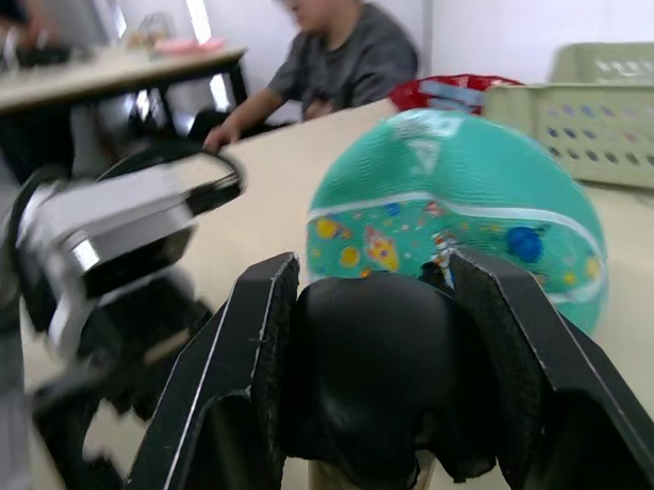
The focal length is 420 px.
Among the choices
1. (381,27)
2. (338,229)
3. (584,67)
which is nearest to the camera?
(338,229)

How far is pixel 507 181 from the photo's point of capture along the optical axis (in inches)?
8.38

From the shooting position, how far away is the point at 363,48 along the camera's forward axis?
1.033 meters

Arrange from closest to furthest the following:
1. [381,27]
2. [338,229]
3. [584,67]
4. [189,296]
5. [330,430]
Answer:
1. [330,430]
2. [189,296]
3. [338,229]
4. [584,67]
5. [381,27]

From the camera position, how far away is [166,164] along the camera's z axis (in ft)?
0.595

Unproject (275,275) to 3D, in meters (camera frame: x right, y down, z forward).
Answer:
(-0.010, 0.006, 0.078)

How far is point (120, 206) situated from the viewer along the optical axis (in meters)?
0.152

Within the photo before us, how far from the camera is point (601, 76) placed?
0.572 meters

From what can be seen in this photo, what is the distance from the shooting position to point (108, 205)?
0.151 m

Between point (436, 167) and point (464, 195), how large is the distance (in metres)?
0.024

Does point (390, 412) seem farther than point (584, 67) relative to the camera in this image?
No

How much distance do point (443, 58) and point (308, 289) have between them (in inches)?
37.20

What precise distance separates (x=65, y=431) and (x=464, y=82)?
0.779m

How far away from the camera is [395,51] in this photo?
992mm

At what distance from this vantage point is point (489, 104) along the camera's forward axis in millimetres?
476

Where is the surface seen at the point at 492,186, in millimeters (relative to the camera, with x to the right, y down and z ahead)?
(87, -30, 216)

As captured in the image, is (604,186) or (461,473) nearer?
(461,473)

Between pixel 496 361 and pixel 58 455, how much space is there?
184 millimetres

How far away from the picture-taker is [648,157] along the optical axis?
1.308 ft

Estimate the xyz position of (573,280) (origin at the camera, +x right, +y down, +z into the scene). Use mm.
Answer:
(120, 17, 201)

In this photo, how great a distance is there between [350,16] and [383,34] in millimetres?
138

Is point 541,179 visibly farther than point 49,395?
Yes
